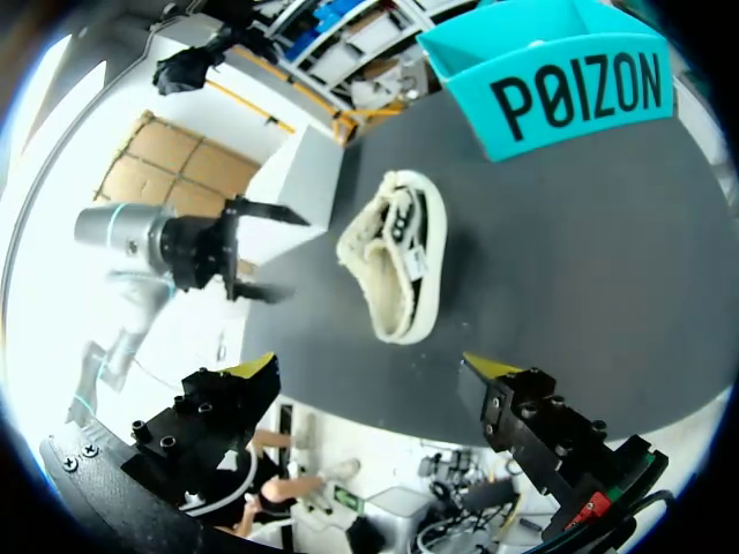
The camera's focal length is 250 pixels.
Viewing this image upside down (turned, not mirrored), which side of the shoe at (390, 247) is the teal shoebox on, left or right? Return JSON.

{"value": "left"}

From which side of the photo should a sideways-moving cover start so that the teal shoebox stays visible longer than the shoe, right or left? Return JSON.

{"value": "left"}

